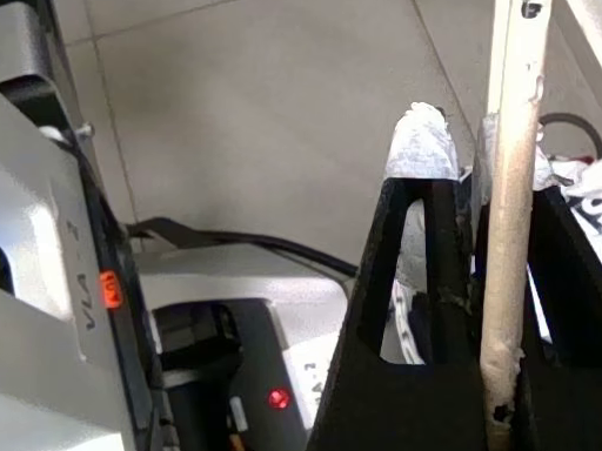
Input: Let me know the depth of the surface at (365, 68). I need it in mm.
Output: 1412 mm.
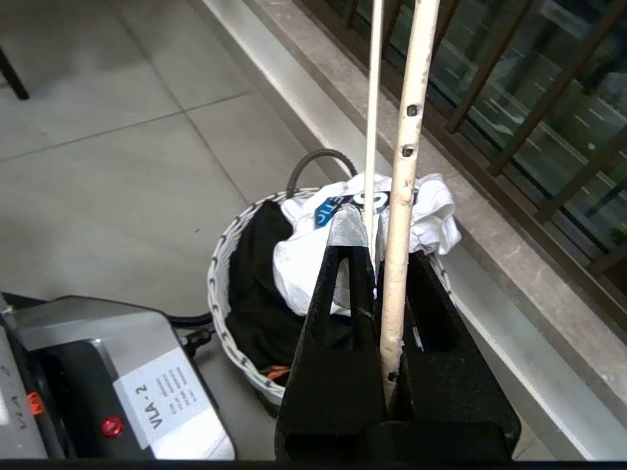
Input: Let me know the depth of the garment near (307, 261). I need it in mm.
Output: 576 mm.
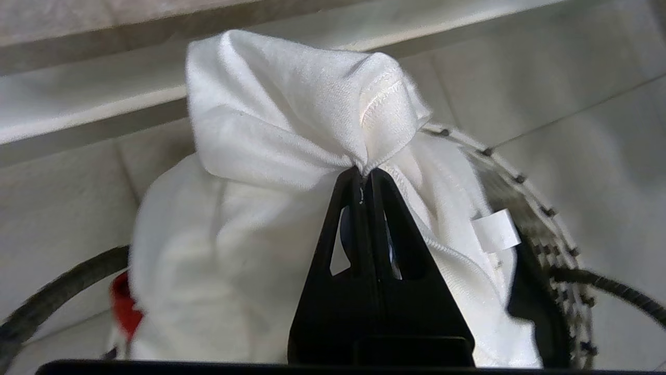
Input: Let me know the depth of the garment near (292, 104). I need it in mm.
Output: 141 mm.
